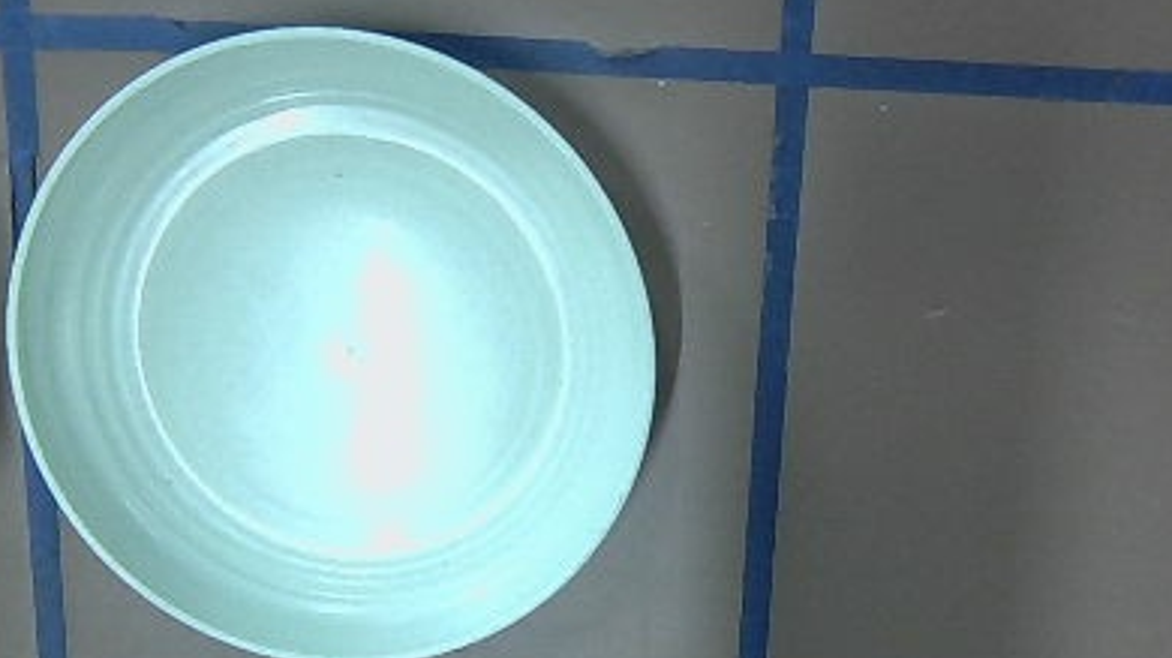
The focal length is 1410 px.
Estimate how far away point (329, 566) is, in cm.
45.9
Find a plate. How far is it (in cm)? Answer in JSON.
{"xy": [329, 319], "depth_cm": 44.3}
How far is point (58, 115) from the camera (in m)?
0.43
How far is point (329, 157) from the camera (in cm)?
42.9
